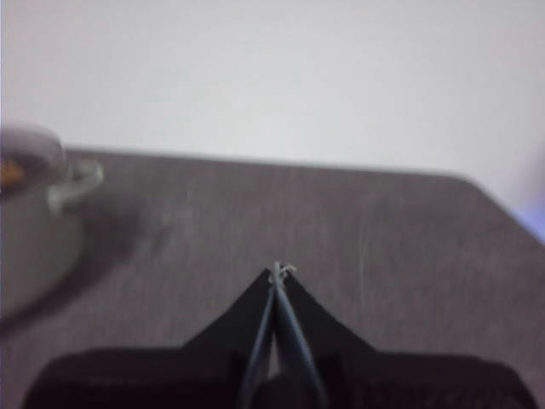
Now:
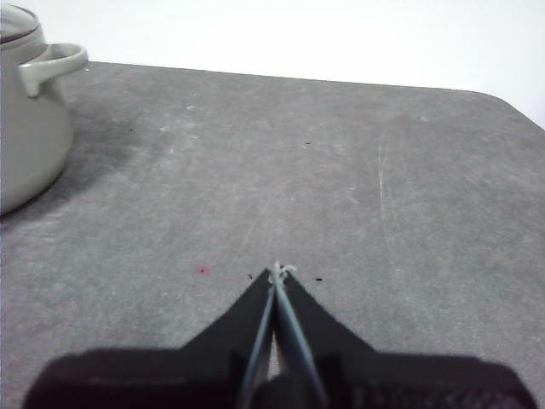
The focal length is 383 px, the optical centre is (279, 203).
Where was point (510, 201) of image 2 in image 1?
[478, 287]
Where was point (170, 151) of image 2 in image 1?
[171, 241]
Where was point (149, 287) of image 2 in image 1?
hidden
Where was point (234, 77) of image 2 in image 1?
[230, 164]
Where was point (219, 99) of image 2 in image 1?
[215, 186]
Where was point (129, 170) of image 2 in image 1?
[133, 262]
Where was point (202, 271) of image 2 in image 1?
hidden
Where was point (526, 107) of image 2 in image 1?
[497, 188]
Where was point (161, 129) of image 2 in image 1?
[162, 218]
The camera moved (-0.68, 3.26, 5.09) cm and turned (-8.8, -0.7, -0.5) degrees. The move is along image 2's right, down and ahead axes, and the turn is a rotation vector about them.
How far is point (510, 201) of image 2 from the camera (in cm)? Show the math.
In image 1: (478, 287)
Lens distortion: small
With the camera's turn undone = (478, 287) rotated by (8.8, 0.7, 0.5) degrees = (479, 229)
Shift in x = 479 - 510 = -31 px
Pixels from centre = 479 - 279 = 200 px
Depth = (focal length * move right - pixels from centre * move ahead) / shift = (383 * (-0.68) - 200 * 5.09) / (-31) = (-260.44 - 1018) / (-31) = -1278.44 / (-31) = 41.2 cm
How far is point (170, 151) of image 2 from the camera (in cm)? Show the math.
In image 1: (171, 241)
Lens distortion: small
With the camera's turn undone = (171, 241) rotated by (8.8, 0.7, 0.5) degrees = (176, 181)
Shift in y = 181 - 151 = 30 px
Pixels from centre = 181 - 203 = -22 px
Depth = (focal length * move down - pixels from centre * move ahead) / shift = (383 * 3.26 - (-22) * 5.09) / 30 = (1248.58 - (-111.98)) / 30 = 1360.56 / 30 = 45.4 cm
